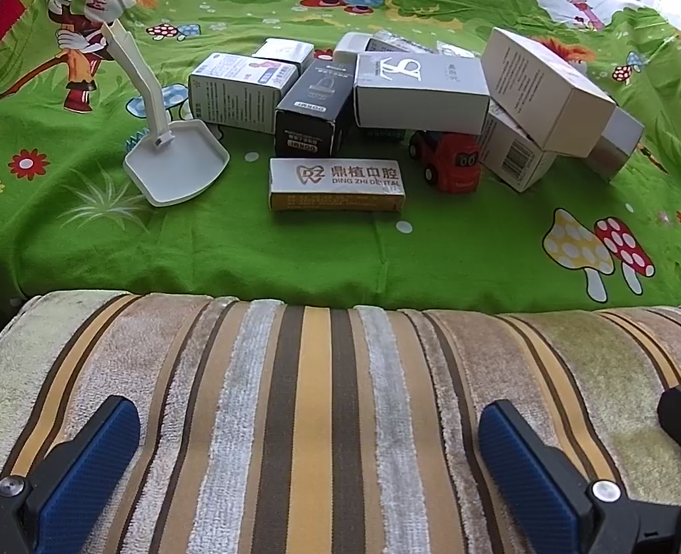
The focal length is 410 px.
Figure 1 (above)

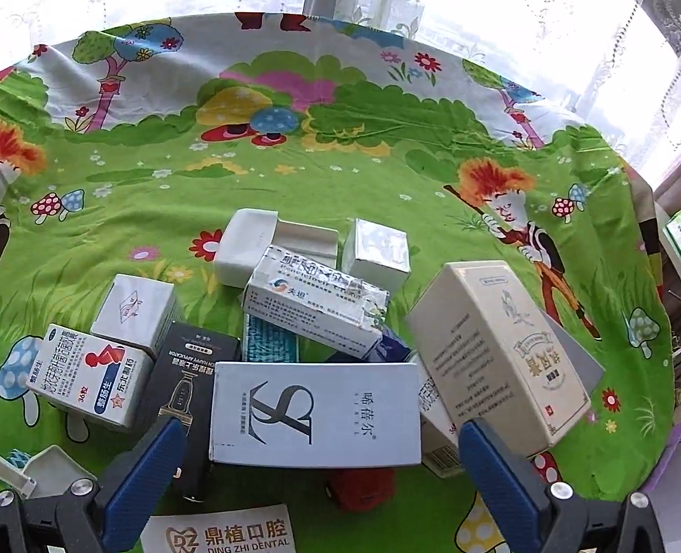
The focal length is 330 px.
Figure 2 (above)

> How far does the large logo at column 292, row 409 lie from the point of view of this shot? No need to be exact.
Around 0.12 m.
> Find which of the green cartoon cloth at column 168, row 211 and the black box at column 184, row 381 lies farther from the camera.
It's the green cartoon cloth.
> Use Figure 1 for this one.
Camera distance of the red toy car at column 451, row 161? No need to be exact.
About 0.24 m.
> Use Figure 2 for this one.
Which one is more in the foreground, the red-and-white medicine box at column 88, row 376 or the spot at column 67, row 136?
The red-and-white medicine box at column 88, row 376.
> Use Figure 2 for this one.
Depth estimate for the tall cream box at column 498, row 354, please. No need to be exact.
About 0.12 m.
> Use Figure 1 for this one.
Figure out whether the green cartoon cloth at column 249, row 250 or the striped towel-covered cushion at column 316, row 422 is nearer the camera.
The striped towel-covered cushion.
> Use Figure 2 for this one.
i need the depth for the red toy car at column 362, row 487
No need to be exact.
Depth: 0.13 m.
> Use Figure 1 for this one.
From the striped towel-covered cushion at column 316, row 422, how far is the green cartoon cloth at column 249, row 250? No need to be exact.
Best guess: 0.12 m.
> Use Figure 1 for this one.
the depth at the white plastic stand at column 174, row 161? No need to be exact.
Roughly 0.23 m from the viewpoint.
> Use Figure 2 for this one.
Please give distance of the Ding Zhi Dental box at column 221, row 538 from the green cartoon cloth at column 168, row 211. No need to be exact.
Straight line: 0.24 m.
